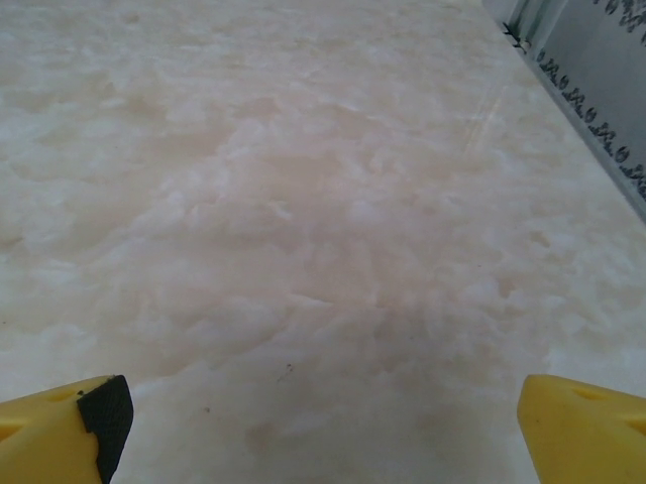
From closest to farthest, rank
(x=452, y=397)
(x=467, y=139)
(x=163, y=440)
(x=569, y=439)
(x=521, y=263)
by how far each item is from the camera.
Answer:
(x=569, y=439) → (x=163, y=440) → (x=452, y=397) → (x=521, y=263) → (x=467, y=139)

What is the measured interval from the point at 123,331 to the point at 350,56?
295 mm

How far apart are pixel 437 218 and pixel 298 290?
0.101 m

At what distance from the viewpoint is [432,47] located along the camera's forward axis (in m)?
0.379

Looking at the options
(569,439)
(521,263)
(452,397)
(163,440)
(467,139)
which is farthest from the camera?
(467,139)

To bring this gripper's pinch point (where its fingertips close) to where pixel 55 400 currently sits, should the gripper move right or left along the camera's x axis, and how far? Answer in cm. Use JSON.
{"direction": "left", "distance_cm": 5.3}

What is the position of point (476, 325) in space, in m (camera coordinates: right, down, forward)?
(0.079, 0.041, 0.203)

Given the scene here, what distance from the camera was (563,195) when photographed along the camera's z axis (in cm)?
26.9

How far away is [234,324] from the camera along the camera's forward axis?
0.192 meters

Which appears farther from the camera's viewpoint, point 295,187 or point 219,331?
point 295,187

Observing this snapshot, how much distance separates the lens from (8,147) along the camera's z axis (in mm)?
251

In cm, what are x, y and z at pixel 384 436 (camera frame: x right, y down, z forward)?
(2.6, 8.1, 16.8)

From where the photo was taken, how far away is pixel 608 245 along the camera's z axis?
0.245 m

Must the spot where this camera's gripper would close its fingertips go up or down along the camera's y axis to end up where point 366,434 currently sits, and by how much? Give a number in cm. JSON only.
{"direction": "down", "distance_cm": 4.4}

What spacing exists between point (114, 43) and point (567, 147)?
38.0 centimetres

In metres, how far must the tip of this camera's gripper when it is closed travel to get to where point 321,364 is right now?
0.093

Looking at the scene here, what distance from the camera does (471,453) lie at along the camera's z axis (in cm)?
16.6

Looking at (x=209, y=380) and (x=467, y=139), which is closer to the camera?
(x=209, y=380)

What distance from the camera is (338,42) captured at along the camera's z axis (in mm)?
369

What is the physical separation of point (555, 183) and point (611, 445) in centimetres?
25.2

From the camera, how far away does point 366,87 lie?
328 millimetres

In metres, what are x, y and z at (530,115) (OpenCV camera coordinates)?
(0.171, -0.108, 0.325)

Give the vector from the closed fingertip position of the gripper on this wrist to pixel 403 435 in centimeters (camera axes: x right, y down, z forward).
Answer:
(3.3, 4.5, 7.5)

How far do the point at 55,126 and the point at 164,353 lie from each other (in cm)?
19.1

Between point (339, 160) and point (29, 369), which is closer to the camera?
point (29, 369)

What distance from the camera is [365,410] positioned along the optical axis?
17.3 centimetres

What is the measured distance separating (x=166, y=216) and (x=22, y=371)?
0.330 ft
